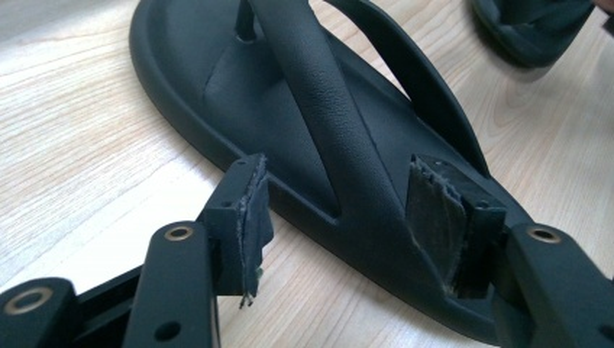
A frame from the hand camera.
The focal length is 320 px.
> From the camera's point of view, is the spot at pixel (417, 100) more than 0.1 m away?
Yes.
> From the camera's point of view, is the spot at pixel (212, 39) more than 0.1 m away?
Yes.
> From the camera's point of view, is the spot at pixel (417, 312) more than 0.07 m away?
Yes.
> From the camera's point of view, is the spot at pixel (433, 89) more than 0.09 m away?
Yes.
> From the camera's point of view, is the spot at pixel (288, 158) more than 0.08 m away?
Yes.
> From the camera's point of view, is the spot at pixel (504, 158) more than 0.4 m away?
No.
